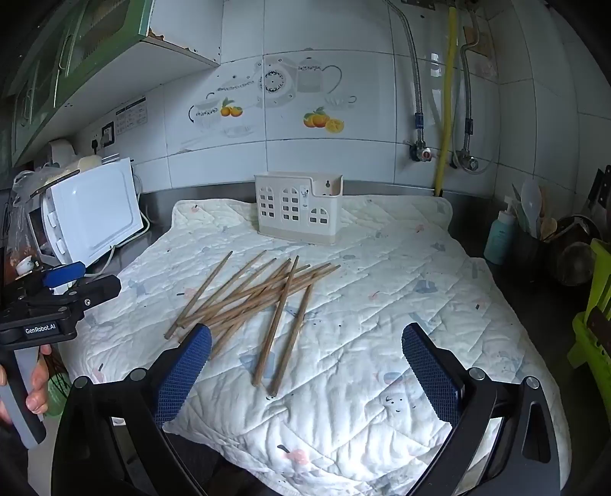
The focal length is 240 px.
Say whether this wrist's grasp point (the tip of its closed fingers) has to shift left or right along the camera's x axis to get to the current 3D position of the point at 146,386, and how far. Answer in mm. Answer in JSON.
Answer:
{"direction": "left", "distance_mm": 54}

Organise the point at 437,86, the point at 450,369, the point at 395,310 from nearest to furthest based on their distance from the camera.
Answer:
the point at 450,369
the point at 395,310
the point at 437,86

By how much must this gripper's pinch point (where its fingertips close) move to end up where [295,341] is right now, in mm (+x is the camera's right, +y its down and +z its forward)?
(-12, 61, 140)

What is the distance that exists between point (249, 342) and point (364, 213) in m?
0.427

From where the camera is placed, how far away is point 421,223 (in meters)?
0.556

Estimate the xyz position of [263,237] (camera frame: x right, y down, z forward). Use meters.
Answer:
(-0.096, -0.051, 0.541)

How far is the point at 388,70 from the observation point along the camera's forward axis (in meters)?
0.410

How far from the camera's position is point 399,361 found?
0.233 metres

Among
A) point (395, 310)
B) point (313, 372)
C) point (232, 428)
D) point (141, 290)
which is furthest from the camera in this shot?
point (141, 290)

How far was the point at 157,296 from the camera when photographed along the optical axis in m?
0.341

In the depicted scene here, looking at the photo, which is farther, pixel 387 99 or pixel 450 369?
pixel 387 99

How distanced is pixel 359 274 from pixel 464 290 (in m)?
0.191

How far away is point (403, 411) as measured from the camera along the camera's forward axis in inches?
6.93

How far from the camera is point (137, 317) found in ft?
0.961

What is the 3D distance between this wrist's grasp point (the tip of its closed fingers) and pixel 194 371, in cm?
6.7

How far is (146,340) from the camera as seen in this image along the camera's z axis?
0.255m

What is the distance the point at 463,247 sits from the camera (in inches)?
19.24

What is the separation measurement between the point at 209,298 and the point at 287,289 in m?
0.125

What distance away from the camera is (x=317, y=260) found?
43.8 centimetres

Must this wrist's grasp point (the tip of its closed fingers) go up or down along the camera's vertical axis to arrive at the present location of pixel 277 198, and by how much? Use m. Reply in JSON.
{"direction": "up", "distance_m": 0.168}

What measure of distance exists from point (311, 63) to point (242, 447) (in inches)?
28.13

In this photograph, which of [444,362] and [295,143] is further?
[295,143]

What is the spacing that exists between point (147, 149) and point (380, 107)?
0.712 metres

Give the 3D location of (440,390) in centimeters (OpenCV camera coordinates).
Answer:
(4.9, 4.7, 6.5)

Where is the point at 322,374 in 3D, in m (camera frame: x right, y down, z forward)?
(0.019, 0.120, 0.226)

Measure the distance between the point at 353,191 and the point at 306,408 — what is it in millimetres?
504

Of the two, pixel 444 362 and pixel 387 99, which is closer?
pixel 444 362
